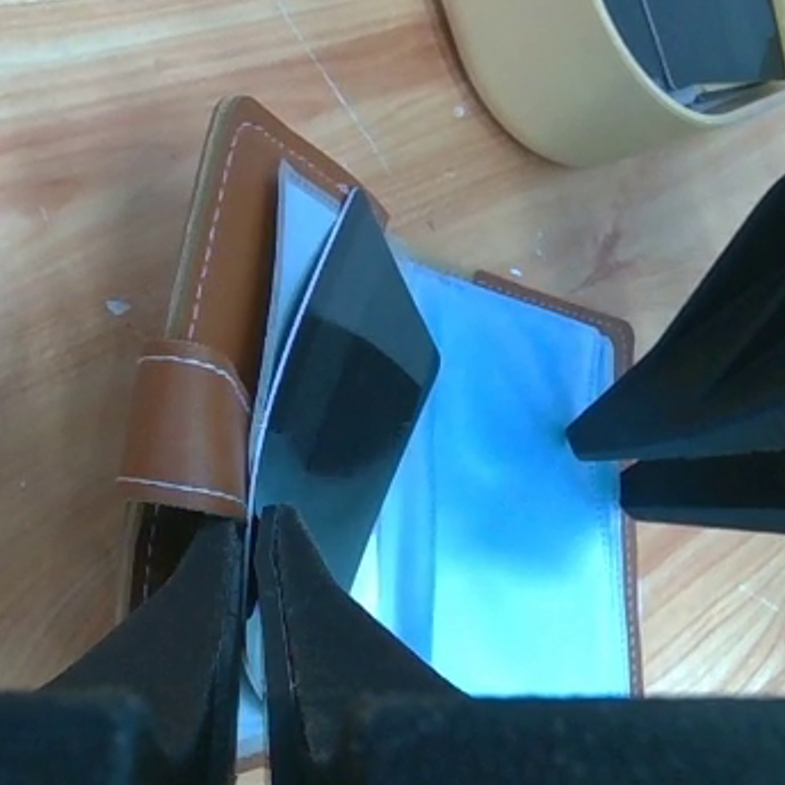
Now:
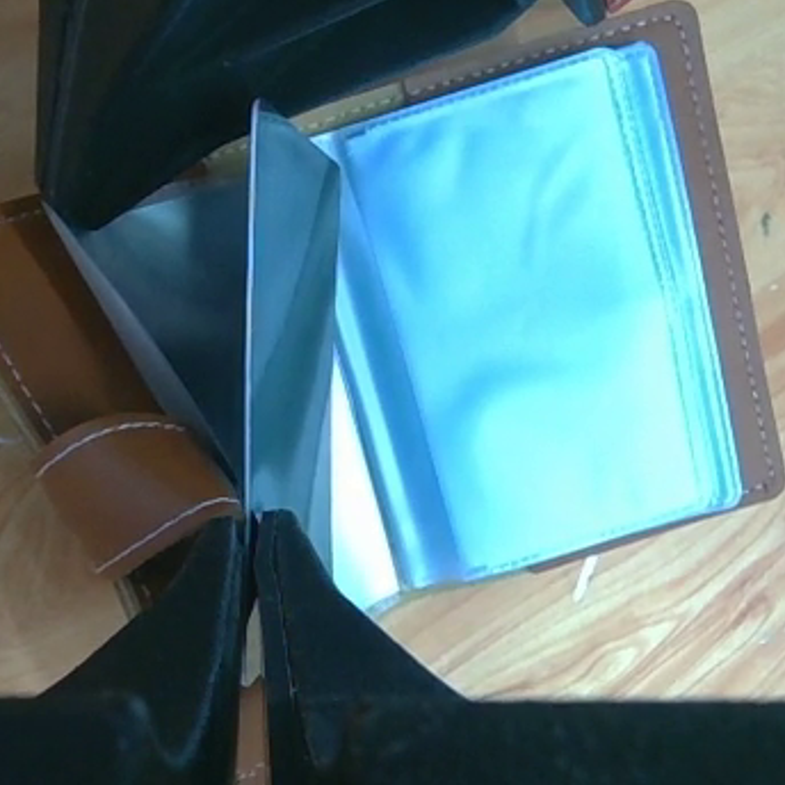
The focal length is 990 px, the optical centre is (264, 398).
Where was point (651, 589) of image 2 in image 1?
hidden
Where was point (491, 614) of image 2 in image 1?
hidden
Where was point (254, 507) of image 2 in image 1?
on the gripper
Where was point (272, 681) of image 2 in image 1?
on the gripper
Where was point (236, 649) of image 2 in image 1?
on the gripper
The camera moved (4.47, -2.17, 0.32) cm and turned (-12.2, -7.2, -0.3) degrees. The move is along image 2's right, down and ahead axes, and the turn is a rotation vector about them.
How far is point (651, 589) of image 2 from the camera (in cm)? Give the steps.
Same point in image 1: hidden, so can't triangulate
Depth ≈ 25.3 cm
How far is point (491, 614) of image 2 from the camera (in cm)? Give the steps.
Same point in image 1: hidden, so can't triangulate
Depth ≈ 22.9 cm
